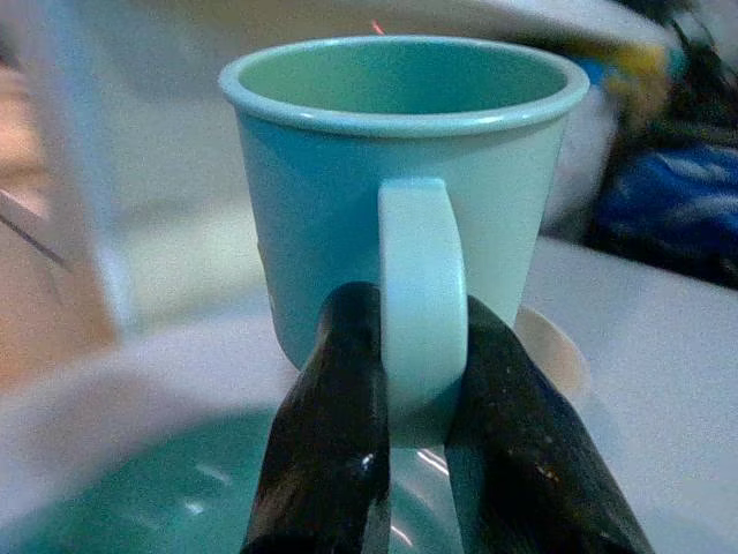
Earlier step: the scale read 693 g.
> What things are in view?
A teal mug, black gripper fingers, a green dish-like object, a pale round object behind the mug, and blurry blue and yellow items.
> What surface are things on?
They are on or above a smooth white surface, like a tabletop.
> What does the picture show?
A black two-fingered gripper holds a teal mug by its handle above a white surface, with a blurry, cluttered background.
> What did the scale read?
The scale read 693 g.
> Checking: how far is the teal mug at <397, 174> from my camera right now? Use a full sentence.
In this image, the depth of the teal mug at <397, 174> is roughly 8.9 centimeters.
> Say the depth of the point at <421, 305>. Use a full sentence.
The range from the camera to the point at <421, 305> is 6.6 centimeters.
